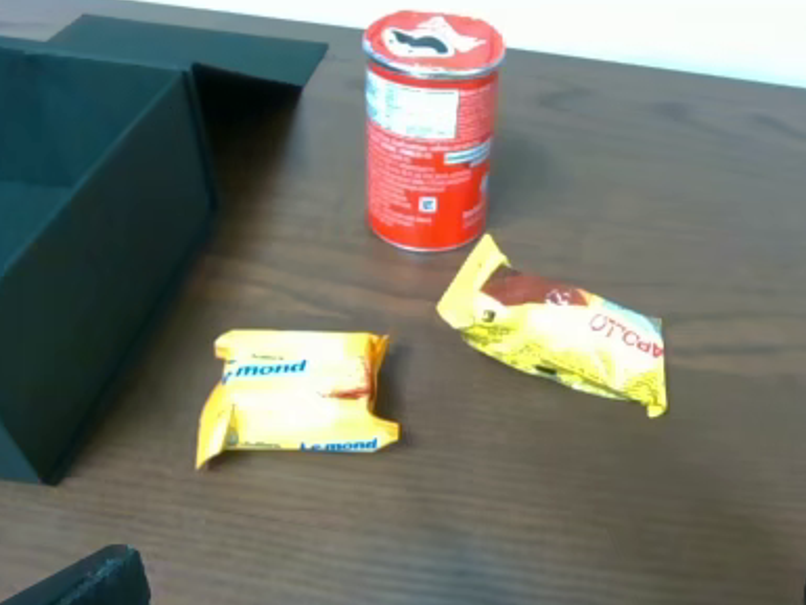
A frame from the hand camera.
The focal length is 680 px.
Q: in the photo, does the yellow packet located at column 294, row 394 have to go down or up to get to the container located at column 434, row 51?
A: up
Q: So, is the yellow packet currently right of my fingers? Write 1 for yes and 0 for no.
A: 0
Q: Which way must the container located at column 434, row 51 move to reach the yellow packet, left or right?
A: left
